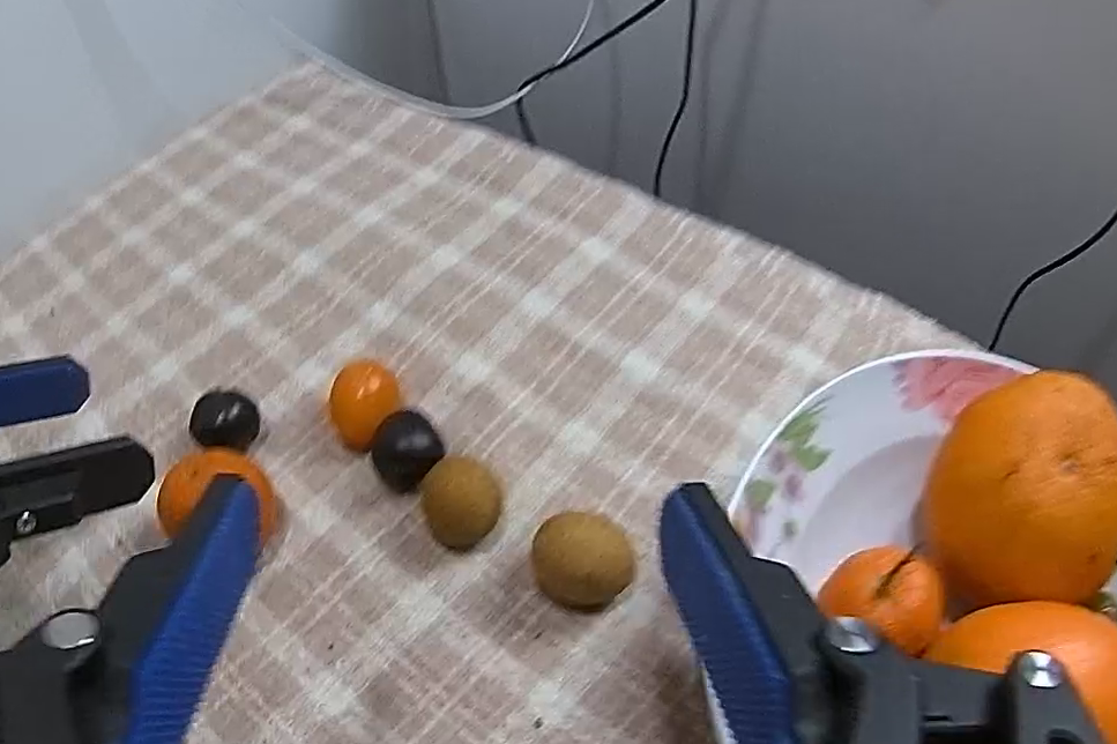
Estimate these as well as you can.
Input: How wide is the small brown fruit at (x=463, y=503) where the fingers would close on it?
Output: approx. 1.0 in
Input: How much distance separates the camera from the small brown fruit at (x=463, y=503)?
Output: approx. 8.0 in
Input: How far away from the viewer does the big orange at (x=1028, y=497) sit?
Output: approx. 5.2 in
